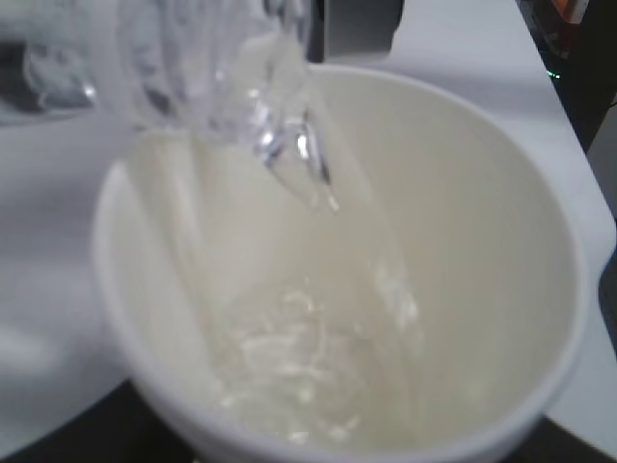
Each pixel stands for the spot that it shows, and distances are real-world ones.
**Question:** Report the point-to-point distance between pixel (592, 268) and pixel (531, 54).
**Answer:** roughly 230 mm

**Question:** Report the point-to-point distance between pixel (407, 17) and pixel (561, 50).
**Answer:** roughly 1341 mm

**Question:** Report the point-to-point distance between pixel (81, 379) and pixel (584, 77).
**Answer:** roughly 1328 mm

